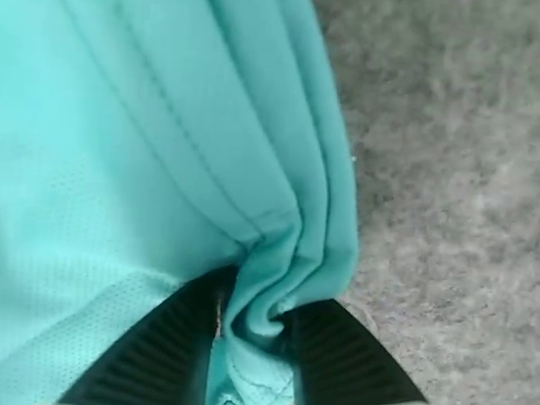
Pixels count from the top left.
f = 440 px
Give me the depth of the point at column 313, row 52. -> 9.1 cm.
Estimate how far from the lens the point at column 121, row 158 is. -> 10.9 cm.
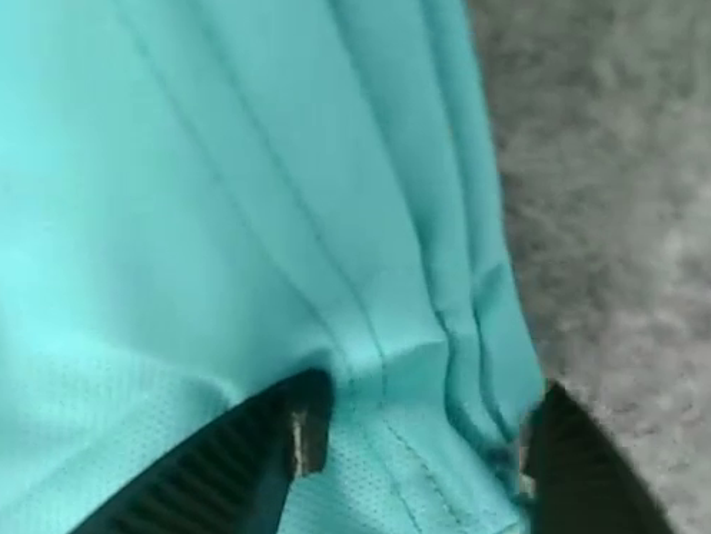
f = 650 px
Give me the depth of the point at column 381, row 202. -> 10.6 cm.
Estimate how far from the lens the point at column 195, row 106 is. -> 10.2 cm.
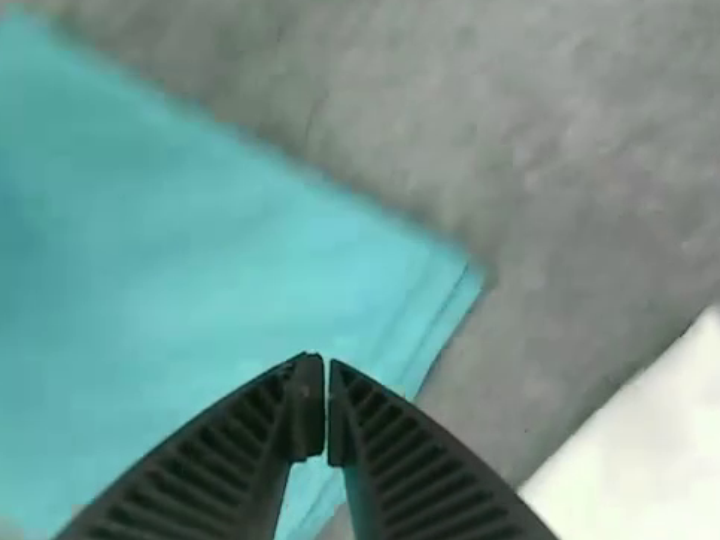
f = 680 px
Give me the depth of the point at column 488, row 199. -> 24.9 cm.
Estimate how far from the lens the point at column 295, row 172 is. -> 23.8 cm.
